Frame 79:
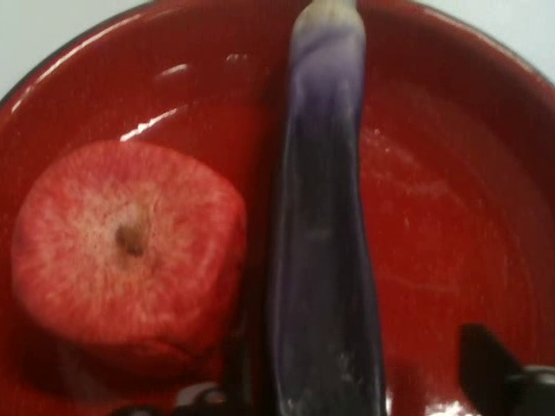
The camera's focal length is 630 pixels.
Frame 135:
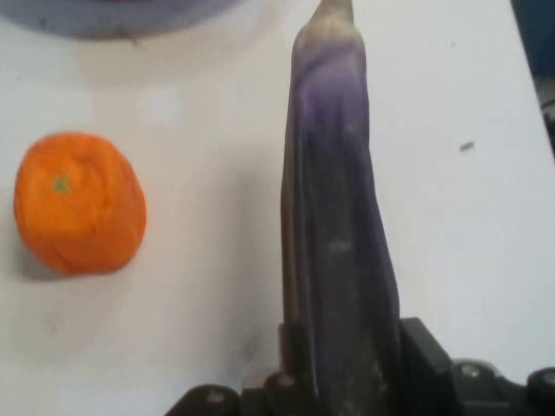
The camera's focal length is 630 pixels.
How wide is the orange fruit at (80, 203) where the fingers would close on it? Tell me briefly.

Around 7 centimetres across.

